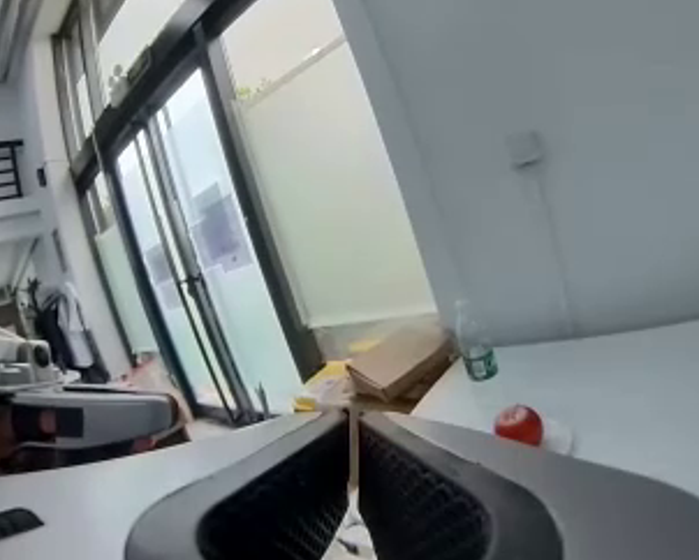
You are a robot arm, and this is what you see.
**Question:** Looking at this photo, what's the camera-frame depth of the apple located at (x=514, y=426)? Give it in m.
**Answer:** That's 0.502 metres.

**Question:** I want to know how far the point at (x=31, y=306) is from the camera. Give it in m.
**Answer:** 2.633 metres, roughly.

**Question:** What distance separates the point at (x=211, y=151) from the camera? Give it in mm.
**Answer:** Roughly 1761 millimetres from the viewpoint.

